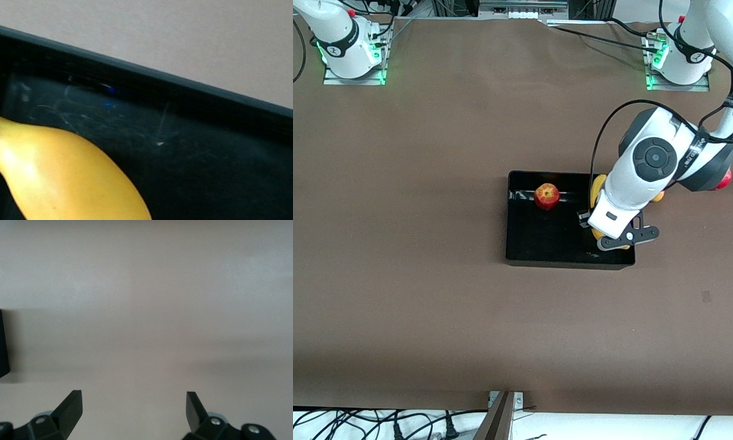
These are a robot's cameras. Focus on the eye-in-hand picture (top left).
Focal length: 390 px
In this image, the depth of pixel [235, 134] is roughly 28.6 cm.
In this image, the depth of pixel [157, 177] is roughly 28.4 cm.
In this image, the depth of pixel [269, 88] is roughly 28.7 cm.
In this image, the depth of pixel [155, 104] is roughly 28.0 cm.
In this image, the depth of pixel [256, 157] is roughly 28.9 cm.
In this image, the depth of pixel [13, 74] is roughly 27.1 cm.
